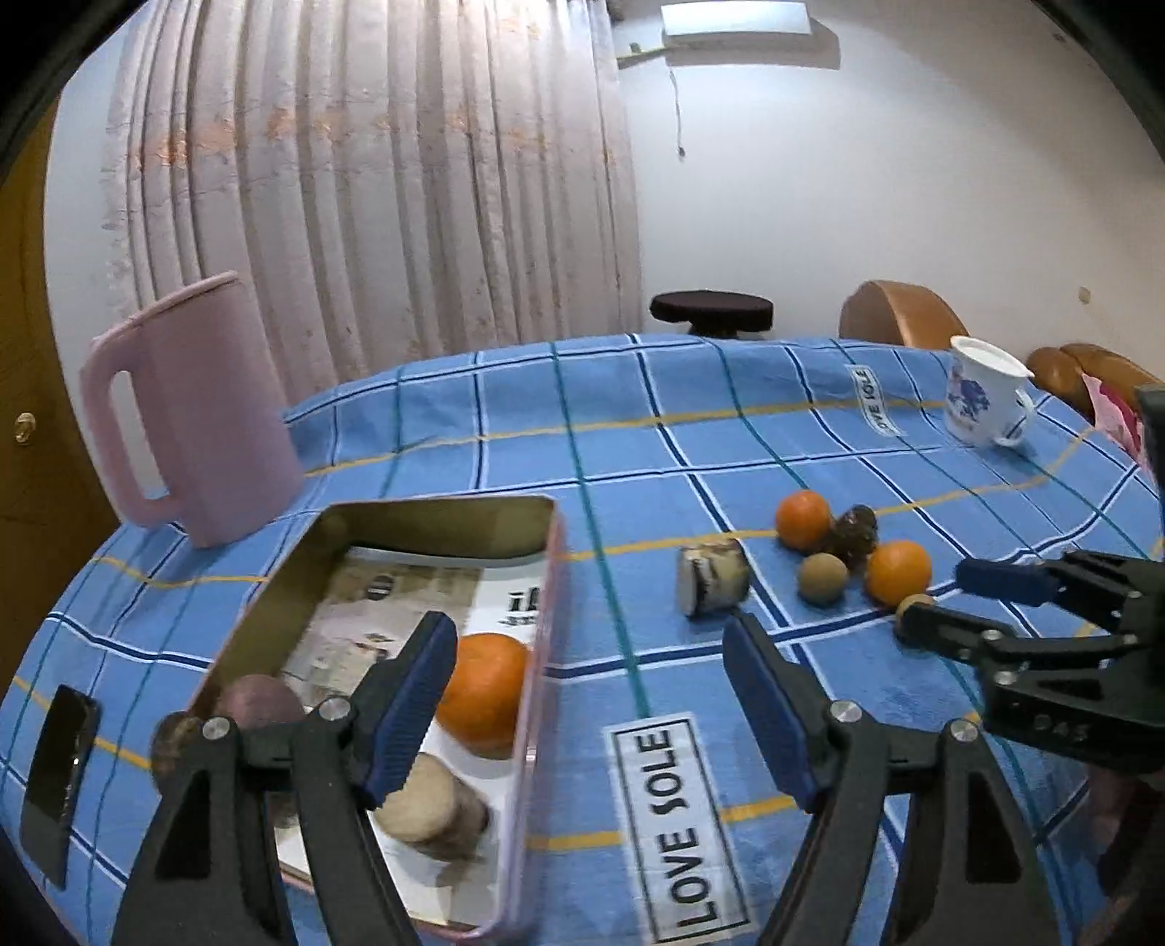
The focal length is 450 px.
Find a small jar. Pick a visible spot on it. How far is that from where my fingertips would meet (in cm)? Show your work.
Where the fingertips would meet: pixel (585, 618), depth ~ 13.1 cm
Small jar: pixel (714, 579), depth ~ 19.9 cm
Forward = object depth - fingertip depth = 19.9 - 13.1 = 6.8 cm
Right of the fingertips ~ 6.0 cm
Down from the fingertips ~ 0.1 cm
Straight-line distance = sqrt(forward**2 + right**2 + down**2) = sqrt(6.8**2 + 6.0**2 + 0.1**2) = 9.1 cm
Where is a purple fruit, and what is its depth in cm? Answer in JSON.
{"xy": [255, 703], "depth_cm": 12.3}
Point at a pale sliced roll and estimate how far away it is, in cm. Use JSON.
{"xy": [434, 805], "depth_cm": 11.2}
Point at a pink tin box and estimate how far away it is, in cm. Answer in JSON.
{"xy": [543, 656], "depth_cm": 15.6}
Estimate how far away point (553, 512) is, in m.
0.216
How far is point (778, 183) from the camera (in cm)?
185.1
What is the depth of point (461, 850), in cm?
11.7
